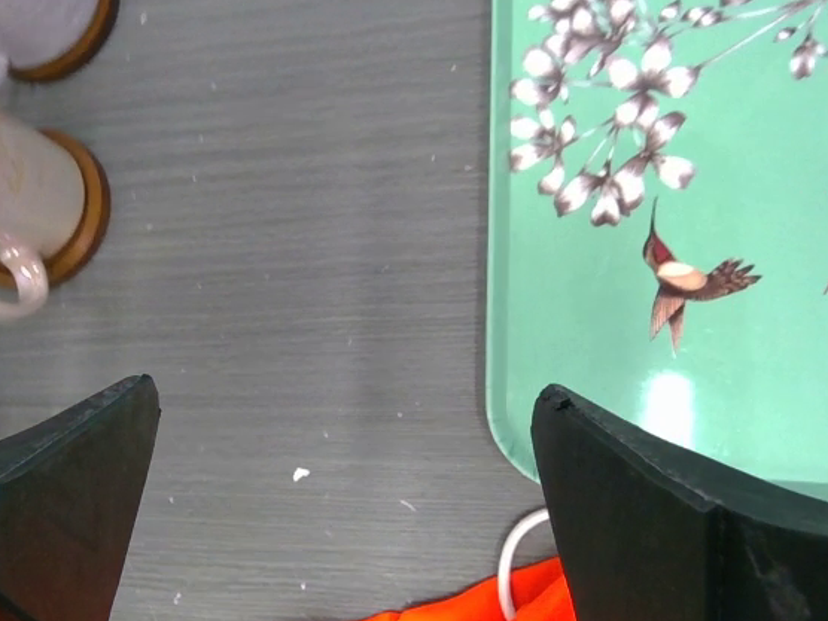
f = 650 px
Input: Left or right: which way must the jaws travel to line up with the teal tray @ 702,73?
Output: Right
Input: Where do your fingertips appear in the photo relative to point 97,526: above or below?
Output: Above
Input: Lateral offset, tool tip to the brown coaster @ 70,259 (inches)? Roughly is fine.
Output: 7 in to the left
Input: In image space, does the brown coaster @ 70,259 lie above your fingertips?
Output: Yes
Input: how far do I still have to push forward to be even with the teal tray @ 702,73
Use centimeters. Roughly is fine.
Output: 25 cm
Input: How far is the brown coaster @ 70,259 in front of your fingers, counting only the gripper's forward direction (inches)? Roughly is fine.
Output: 8 in
